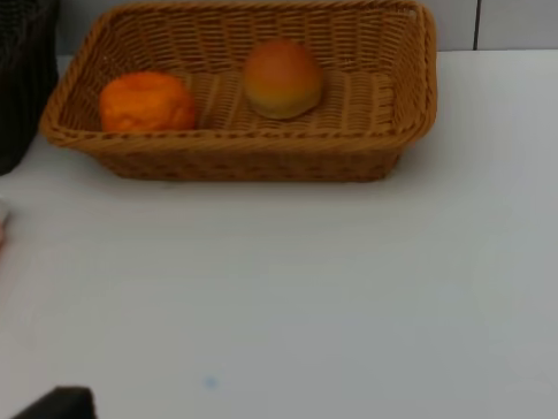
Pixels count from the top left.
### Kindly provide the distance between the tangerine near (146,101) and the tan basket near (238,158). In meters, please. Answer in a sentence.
I'd say 0.080 metres.

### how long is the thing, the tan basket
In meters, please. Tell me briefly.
Estimated 0.290 metres.

